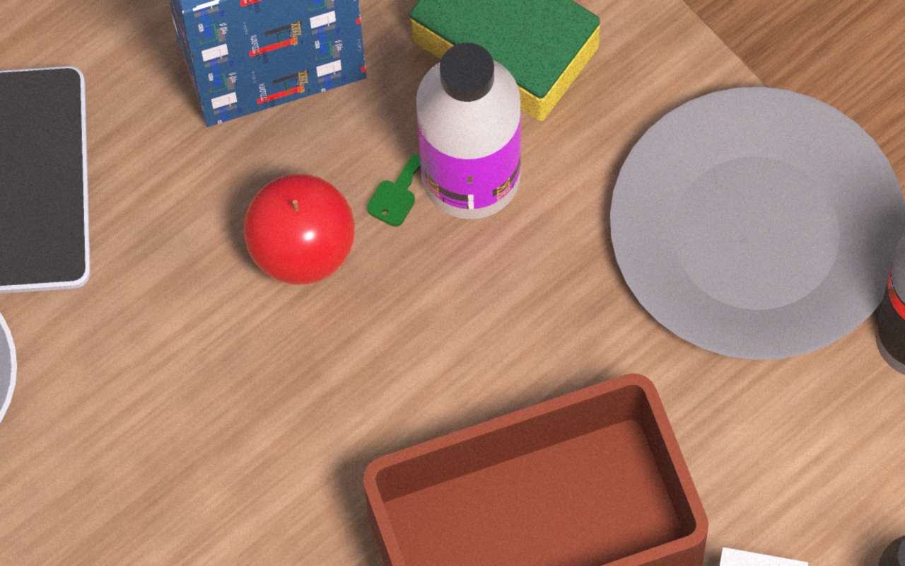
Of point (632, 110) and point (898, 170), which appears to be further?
point (898, 170)

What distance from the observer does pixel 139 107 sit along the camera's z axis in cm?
205.8

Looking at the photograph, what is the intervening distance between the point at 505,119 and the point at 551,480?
207mm

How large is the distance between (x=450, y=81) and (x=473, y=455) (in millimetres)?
212

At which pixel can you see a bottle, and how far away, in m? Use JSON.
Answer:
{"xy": [469, 133], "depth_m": 1.927}

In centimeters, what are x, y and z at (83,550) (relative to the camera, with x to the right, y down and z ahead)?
(-20.8, 15.1, 195.6)

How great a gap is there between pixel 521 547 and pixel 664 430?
110 millimetres

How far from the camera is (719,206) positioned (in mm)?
2022

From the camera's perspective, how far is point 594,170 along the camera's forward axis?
6.682 feet

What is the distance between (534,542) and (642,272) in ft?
0.559

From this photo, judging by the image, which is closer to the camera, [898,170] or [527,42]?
[527,42]

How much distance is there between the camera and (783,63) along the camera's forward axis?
2.814 metres

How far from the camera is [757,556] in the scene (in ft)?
6.223

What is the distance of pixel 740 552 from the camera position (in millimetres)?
1898

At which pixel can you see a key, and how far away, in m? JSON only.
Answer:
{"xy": [395, 196], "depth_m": 2.029}

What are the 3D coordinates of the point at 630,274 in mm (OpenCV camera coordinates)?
(102, -5, 1990)

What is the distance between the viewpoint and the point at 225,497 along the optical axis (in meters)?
1.966

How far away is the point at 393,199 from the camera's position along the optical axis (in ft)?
6.655
